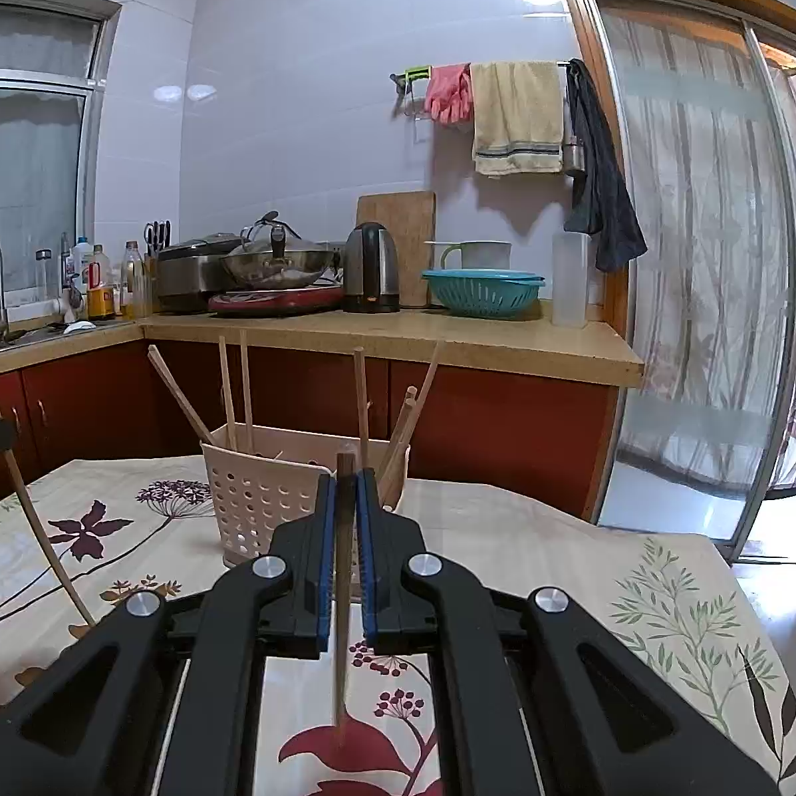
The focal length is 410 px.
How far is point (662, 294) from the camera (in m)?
0.985
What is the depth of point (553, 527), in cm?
43.9
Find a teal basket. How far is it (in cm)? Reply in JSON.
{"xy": [467, 292], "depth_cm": 88.0}
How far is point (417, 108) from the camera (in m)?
1.049
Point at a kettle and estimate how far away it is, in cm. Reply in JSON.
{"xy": [372, 271], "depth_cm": 96.8}
